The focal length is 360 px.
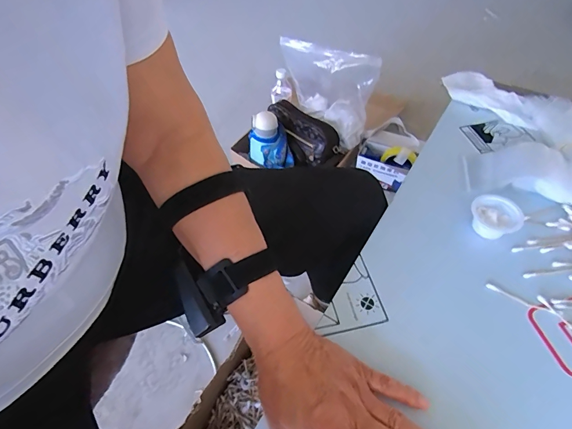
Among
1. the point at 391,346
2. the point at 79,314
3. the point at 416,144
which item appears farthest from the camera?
the point at 416,144

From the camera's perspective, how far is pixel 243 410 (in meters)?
0.654

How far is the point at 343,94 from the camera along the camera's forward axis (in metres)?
1.034

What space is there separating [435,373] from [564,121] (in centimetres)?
40.8

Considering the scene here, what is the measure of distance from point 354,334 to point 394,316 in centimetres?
4.6

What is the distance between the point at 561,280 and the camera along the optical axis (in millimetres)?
388

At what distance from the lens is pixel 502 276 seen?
15.40 inches

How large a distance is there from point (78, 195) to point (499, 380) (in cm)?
37.1

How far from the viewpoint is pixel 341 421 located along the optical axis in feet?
0.930

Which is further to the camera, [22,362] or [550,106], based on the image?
[550,106]

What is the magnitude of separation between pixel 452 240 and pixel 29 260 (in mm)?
417

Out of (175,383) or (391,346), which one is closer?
(391,346)

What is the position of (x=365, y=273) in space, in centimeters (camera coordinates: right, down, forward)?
(8.8, 6.5, 40.3)

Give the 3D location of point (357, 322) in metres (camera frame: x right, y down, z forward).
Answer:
(0.072, 0.110, 0.370)

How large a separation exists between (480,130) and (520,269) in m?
0.239

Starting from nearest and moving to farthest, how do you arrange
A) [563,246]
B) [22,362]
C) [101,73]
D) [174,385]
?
[101,73], [22,362], [563,246], [174,385]

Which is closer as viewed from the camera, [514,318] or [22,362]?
[22,362]

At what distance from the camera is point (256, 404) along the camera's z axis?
25.75 inches

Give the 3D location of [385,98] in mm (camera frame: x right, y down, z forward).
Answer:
(350, -409, 1276)

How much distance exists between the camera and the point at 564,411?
30.9cm

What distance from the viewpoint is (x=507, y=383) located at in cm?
32.7

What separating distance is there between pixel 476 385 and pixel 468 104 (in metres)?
0.430

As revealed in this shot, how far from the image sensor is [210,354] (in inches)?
31.46
